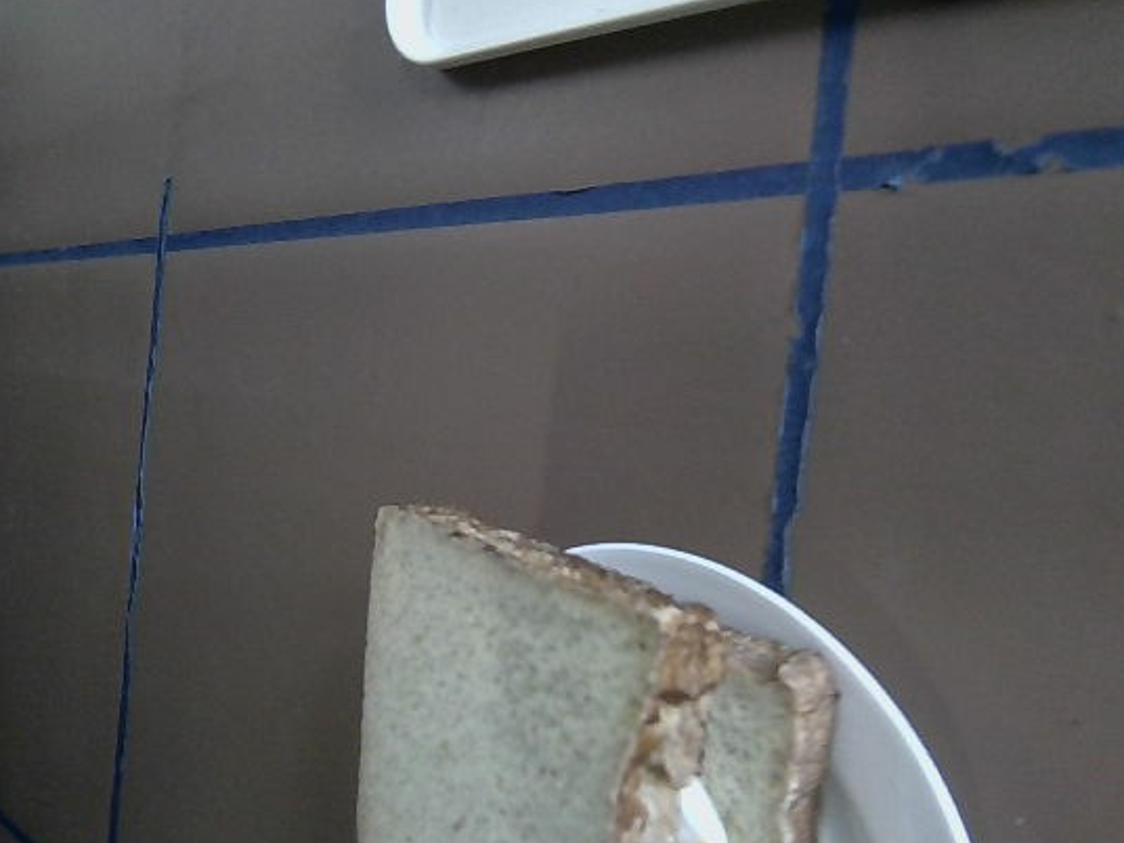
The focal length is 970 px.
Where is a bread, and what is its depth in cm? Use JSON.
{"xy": [537, 690], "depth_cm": 16.9}
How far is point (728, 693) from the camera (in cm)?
24.7
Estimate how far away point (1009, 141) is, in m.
0.252
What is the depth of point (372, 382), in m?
0.425
